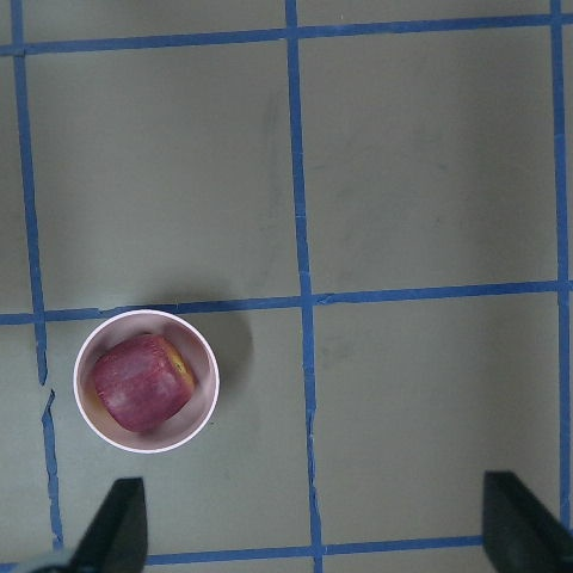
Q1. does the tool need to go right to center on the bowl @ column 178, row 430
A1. No

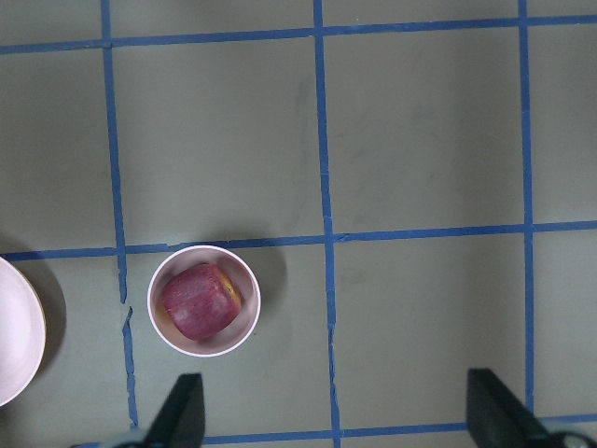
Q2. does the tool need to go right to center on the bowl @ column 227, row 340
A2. No

